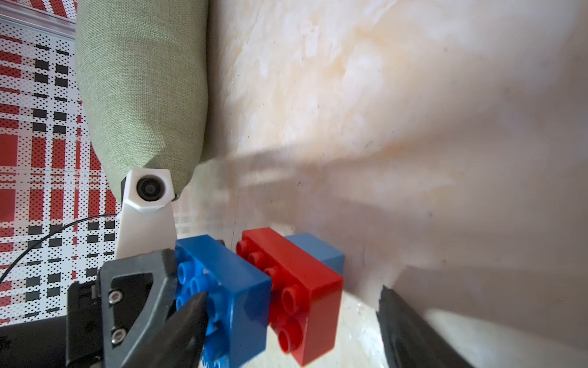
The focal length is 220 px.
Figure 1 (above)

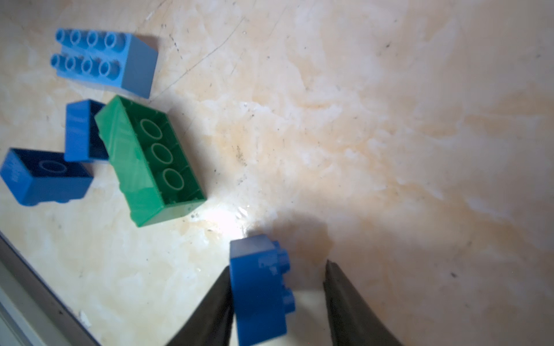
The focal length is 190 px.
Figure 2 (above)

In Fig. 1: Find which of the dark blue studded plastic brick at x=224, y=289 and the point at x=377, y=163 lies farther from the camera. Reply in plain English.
The point at x=377, y=163 sits farther back.

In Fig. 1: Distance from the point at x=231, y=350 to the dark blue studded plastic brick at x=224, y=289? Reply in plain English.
Roughly 2.0 cm.

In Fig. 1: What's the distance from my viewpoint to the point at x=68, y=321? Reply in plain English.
Maybe 14.1 cm.

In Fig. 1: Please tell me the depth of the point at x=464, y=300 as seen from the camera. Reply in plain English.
Somewhere near 8.2 cm.

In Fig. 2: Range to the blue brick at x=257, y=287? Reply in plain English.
About 7.4 cm.

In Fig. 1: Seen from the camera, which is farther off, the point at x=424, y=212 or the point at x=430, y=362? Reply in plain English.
That's the point at x=424, y=212.

